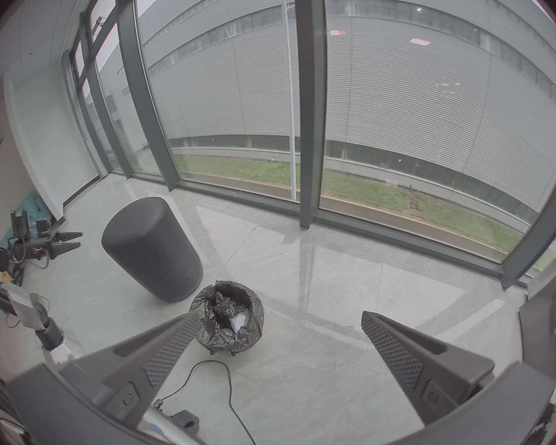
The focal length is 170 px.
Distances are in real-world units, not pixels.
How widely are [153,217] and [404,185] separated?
44.99 inches

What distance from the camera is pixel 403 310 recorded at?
2.006 feet

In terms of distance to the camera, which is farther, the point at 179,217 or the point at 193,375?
the point at 179,217

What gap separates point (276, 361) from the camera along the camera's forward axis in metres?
0.541

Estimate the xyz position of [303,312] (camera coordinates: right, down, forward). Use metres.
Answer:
(0.112, 0.390, 0.681)

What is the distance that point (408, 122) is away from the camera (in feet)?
1.856

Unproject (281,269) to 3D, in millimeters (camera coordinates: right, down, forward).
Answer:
(18, 241, 861)

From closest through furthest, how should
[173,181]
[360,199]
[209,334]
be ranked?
[209,334]
[360,199]
[173,181]

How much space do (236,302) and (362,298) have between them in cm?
55.8

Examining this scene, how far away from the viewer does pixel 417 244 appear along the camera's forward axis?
81.8cm

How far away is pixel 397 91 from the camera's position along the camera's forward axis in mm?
511

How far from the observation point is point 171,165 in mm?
1540

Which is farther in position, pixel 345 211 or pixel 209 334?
pixel 345 211

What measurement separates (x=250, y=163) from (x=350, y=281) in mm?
956

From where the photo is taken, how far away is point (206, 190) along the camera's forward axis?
57.10 inches

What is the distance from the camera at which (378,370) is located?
1.498ft

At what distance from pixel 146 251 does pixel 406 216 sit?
126.4 centimetres

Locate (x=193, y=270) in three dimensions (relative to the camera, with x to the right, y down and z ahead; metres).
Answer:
(-0.406, 0.227, 0.754)

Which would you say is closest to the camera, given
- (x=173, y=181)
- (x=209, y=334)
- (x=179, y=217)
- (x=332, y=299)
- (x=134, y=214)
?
(x=209, y=334)

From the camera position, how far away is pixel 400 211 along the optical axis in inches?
33.11

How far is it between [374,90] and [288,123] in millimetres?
453

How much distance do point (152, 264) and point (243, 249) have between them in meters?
0.511

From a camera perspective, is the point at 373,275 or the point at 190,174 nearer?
the point at 373,275
